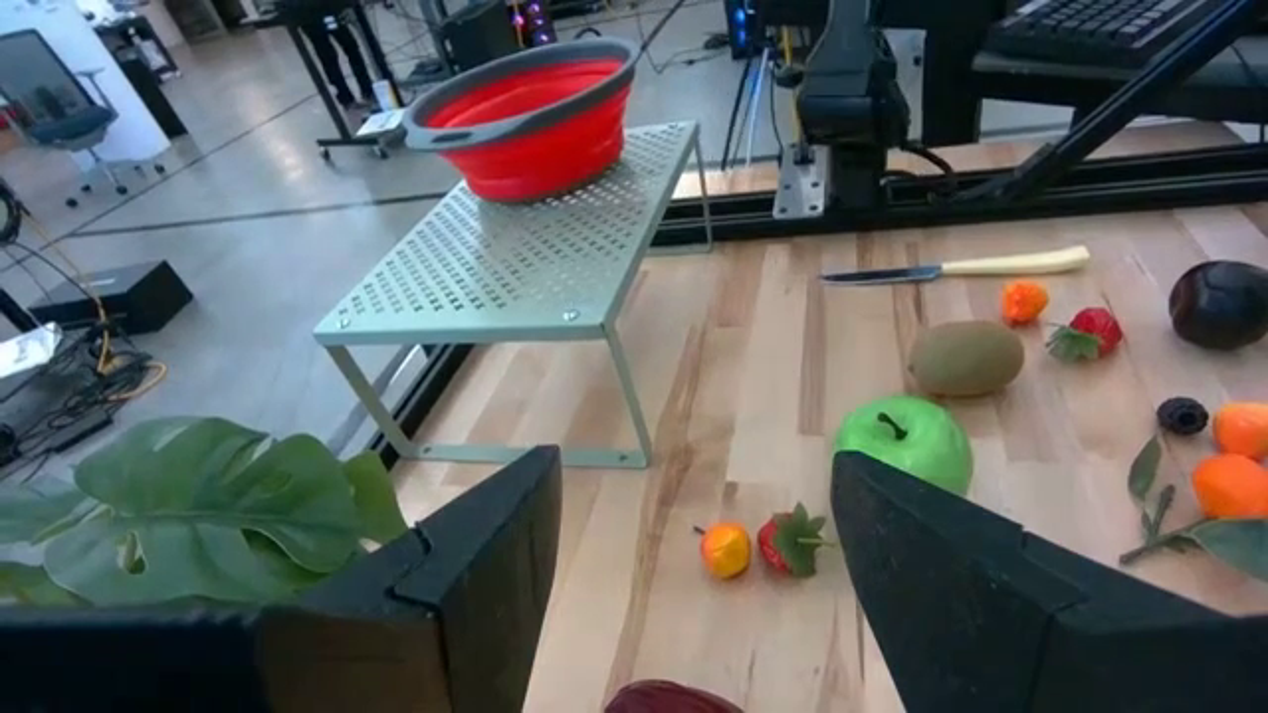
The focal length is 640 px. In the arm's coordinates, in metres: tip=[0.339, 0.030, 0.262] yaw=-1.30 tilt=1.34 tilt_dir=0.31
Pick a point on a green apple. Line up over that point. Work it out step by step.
Green apple: at (900, 428)
Going straight down, the gripper lands: below the picture
Error right in the picture ≈ 0.103 m
Error up in the picture ≈ 0.196 m
Picture right, in the arm's axes = (cos(yaw), sin(yaw)) = (cos(-1.30), sin(-1.30)) = (0.267, -0.964)
Picture up, in the arm's axes = (-sin(yaw), cos(yaw)) = (0.964, 0.267)
Move = error right * picture right + error up * picture up = 0.103 * (0.267, -0.964) + 0.196 * (0.964, 0.267) = (0.216, -0.047) m
Goal = tip + move = (0.339, 0.030) + (0.216, -0.047) = (0.555, -0.017) m
Distance to move = sqrt(0.216^2 + (-0.047)^2) = 0.221 m
Lined up to begin with (within 0.02 m)? 0.221 >= 0.02, so no
